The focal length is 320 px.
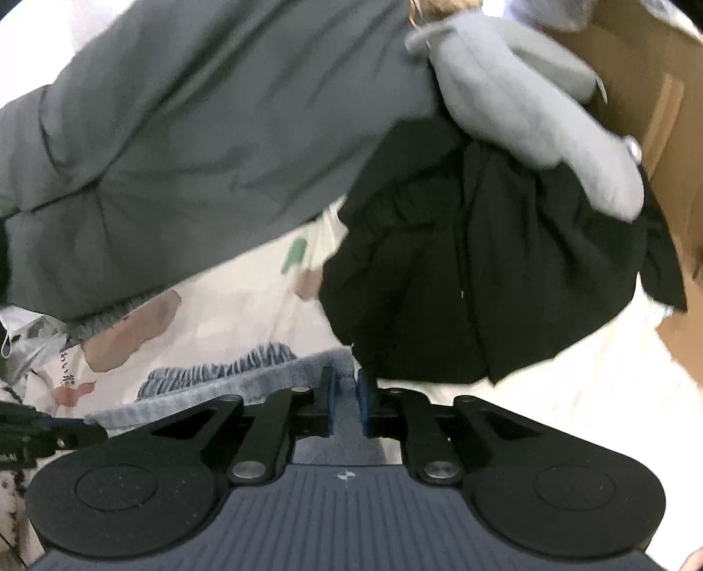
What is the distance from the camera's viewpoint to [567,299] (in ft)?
0.606

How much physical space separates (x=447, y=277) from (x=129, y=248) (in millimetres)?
376

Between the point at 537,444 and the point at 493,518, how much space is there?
0.085 ft

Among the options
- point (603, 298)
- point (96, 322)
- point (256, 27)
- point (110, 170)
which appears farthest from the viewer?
point (96, 322)

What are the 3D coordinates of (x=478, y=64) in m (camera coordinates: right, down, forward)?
(0.117, -0.209, 0.220)

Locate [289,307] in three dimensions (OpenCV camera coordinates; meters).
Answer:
(-0.058, 0.007, 0.329)

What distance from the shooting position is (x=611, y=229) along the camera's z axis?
0.181 meters

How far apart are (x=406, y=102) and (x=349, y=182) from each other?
10.5 cm

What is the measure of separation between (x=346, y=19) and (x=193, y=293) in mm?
371

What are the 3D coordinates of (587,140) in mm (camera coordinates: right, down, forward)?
(191, -127, 187)

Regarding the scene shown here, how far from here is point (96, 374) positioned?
0.336 meters

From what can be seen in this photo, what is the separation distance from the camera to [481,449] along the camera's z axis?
0.216 ft

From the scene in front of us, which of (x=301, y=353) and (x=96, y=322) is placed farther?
(x=96, y=322)

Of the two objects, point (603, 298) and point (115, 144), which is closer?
point (603, 298)

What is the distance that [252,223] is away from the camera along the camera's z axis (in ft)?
1.176

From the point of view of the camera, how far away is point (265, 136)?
0.309 metres

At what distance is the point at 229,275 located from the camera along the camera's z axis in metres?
0.382

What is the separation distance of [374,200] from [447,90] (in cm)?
12.7

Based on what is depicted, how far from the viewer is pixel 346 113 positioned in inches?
11.66

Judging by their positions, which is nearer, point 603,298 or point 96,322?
point 603,298

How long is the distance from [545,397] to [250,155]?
1.165 ft

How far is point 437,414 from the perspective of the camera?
8.4cm

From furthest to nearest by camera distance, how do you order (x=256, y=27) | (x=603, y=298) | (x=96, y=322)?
(x=96, y=322), (x=256, y=27), (x=603, y=298)
